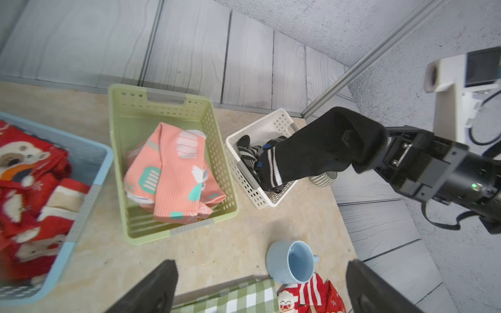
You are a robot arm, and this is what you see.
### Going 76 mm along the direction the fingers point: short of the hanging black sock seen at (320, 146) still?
yes

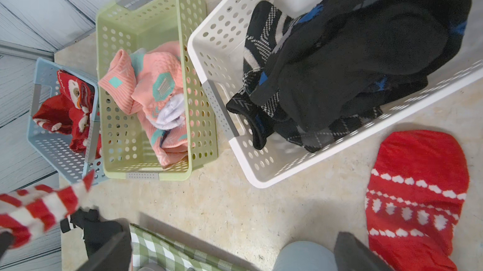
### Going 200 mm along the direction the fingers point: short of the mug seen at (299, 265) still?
no

